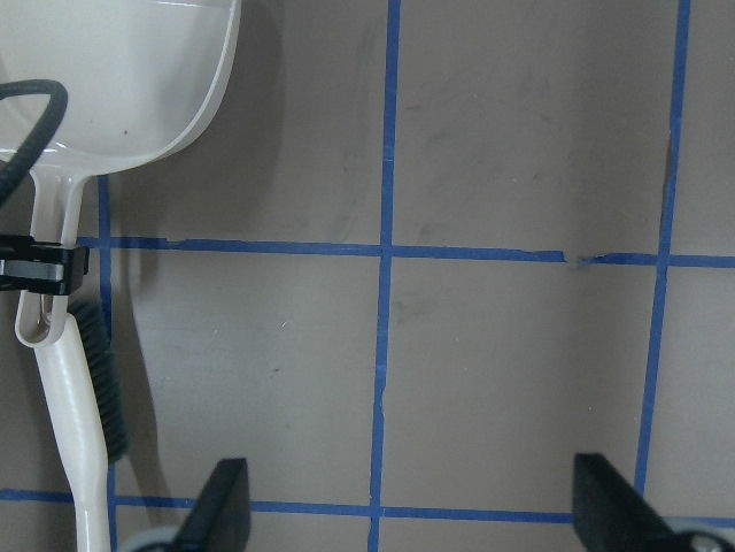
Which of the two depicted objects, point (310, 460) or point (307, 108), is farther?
point (310, 460)

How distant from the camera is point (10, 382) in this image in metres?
0.478

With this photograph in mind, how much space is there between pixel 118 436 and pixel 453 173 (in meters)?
0.371

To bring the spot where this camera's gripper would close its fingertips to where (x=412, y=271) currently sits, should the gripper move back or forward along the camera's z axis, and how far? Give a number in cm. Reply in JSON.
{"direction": "forward", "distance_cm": 29.8}

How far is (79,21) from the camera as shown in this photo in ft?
1.421

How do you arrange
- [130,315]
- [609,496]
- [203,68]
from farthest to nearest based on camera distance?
[130,315]
[203,68]
[609,496]

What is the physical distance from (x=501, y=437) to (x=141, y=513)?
0.338m

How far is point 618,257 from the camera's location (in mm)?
453

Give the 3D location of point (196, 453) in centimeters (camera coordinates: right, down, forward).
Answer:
(-16.2, 16.5, 48.3)

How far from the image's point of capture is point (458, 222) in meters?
0.452

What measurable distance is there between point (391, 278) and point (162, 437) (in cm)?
25.3

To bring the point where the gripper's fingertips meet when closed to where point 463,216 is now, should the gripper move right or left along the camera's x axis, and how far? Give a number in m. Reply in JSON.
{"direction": "right", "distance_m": 0.065}

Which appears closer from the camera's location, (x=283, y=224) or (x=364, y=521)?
(x=283, y=224)

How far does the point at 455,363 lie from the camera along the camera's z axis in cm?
46.7

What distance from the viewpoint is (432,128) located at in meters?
0.443

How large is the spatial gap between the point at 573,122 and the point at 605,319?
170 mm

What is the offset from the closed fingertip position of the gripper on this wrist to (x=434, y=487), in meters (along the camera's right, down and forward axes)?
(0.044, 0.135, 0.322)

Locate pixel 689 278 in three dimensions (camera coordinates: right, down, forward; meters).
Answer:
(0.270, 0.006, 0.454)

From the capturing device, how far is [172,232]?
1.501 feet

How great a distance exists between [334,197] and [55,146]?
0.773ft

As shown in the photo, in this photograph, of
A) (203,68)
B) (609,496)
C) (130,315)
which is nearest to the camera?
(609,496)

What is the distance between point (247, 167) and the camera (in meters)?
0.449

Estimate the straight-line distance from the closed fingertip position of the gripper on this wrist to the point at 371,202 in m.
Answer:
0.315

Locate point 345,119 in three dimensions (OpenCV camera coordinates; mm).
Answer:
(-24, -128, 443)

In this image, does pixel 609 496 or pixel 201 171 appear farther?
pixel 201 171

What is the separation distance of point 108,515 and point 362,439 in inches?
9.80

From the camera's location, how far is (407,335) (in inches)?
18.30
